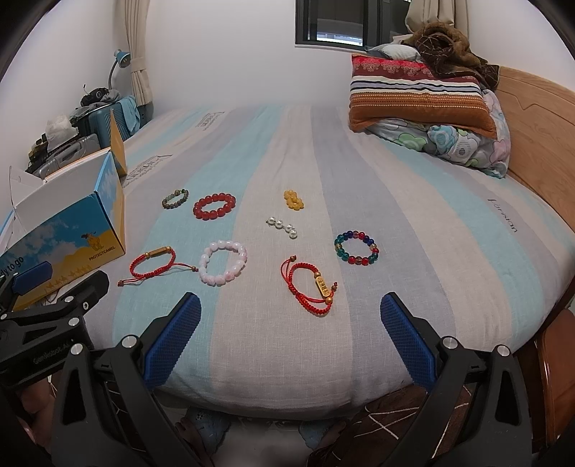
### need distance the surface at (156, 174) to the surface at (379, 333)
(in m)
0.614m

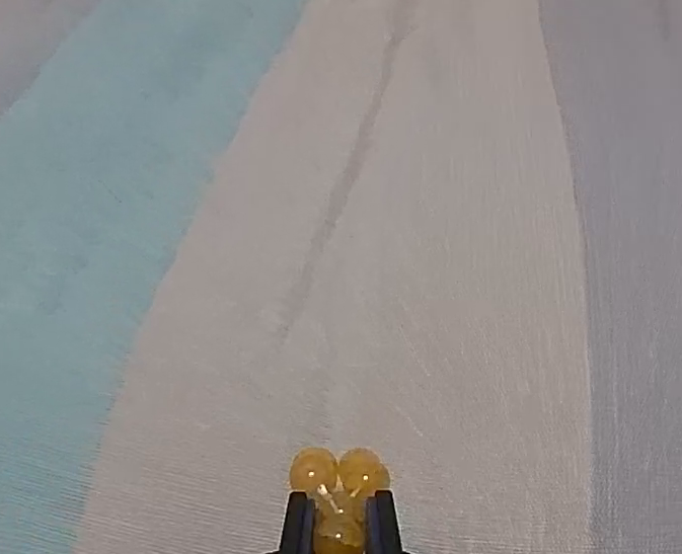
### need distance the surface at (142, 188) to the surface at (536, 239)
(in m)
0.161m

